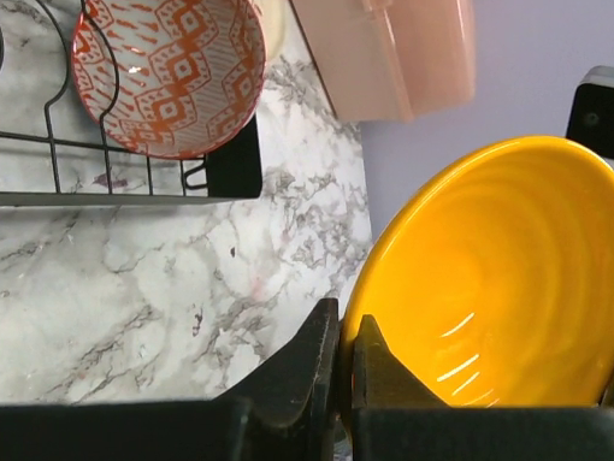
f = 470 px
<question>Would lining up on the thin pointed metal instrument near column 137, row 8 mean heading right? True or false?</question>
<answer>This image doesn't seem to have a thin pointed metal instrument in it.</answer>
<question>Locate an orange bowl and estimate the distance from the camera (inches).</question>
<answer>column 502, row 272, 7.6 inches</answer>
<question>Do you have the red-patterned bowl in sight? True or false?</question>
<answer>true</answer>
